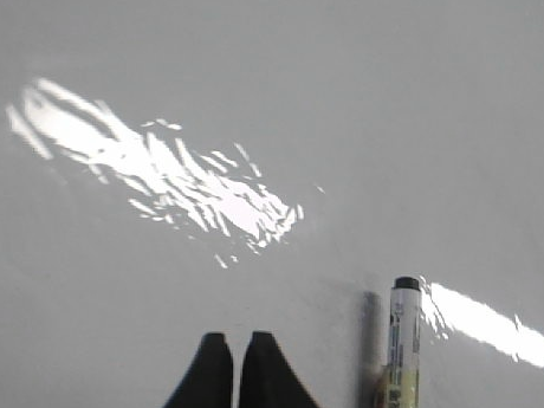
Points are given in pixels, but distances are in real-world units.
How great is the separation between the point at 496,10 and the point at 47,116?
39.6 centimetres

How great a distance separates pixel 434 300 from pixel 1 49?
271mm

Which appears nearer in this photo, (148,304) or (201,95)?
(148,304)

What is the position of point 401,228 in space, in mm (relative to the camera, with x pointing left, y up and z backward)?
(-78, -15, -356)

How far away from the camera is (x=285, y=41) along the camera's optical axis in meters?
0.33

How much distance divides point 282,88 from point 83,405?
0.625 feet

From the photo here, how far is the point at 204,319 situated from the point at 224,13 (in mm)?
160

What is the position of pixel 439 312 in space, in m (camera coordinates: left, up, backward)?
(-0.101, -0.066, -0.359)

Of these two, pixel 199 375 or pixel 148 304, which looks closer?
pixel 199 375

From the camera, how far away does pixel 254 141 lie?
0.989 ft

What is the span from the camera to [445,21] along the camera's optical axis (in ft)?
1.45

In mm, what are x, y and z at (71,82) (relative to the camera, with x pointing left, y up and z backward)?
(86, 52, -246)

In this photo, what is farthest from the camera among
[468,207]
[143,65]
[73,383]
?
[468,207]

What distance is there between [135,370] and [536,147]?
38.1 centimetres

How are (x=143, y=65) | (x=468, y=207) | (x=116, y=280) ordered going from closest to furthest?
(x=116, y=280) → (x=143, y=65) → (x=468, y=207)

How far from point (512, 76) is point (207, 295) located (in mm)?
347

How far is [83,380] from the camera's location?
220 mm

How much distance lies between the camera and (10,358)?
8.11 inches

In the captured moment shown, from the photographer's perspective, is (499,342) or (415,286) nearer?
(415,286)

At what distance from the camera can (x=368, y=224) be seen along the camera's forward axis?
0.34 meters

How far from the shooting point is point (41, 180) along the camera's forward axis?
22.8 centimetres

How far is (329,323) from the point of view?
0.995ft

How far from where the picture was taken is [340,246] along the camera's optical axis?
0.32 meters
